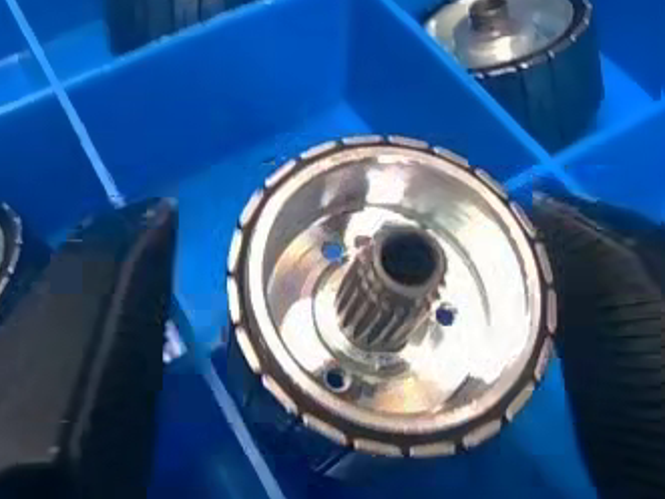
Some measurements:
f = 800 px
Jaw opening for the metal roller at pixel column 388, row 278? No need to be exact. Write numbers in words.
Four centimetres.
